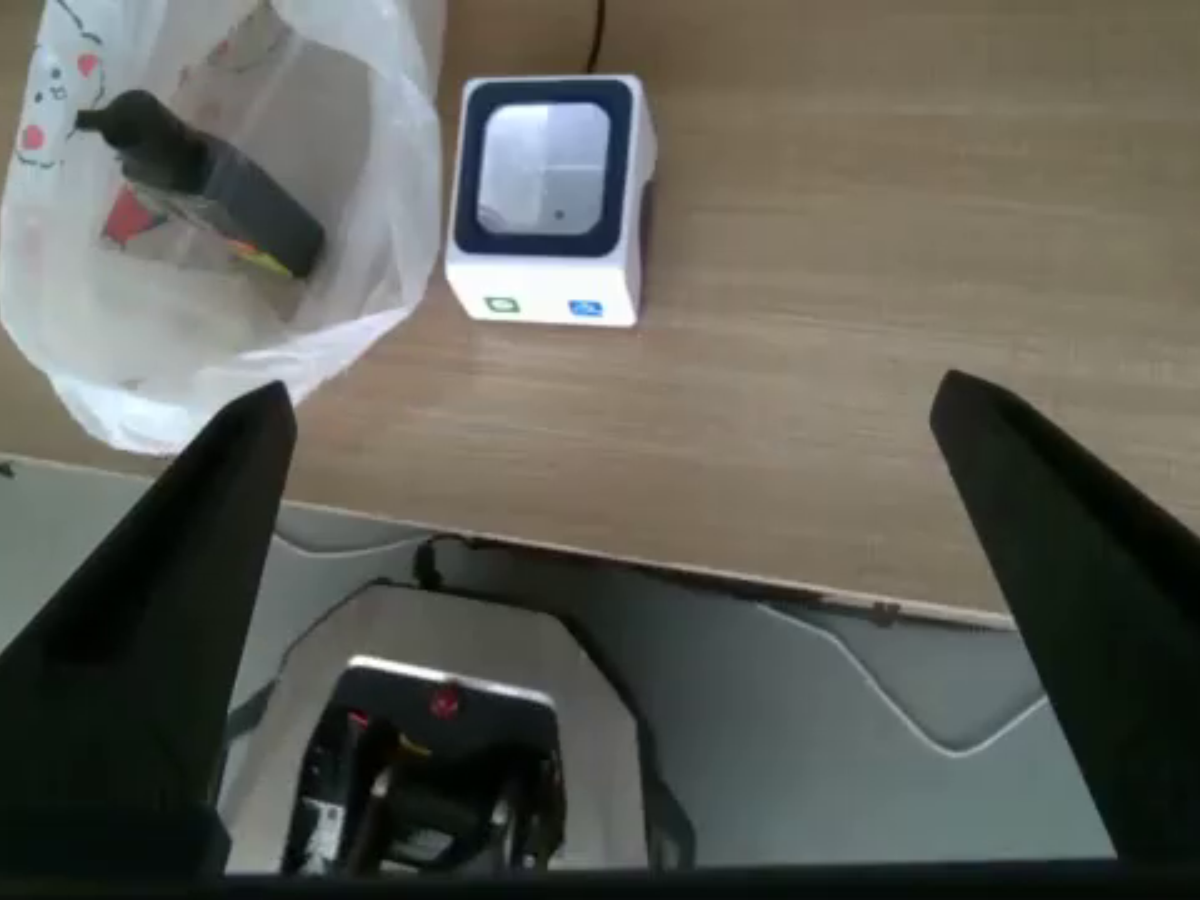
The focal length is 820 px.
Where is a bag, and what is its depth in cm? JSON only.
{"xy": [211, 226], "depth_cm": 43.4}
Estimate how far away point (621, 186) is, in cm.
39.1
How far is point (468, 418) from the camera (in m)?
0.447
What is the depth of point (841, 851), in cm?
100.5
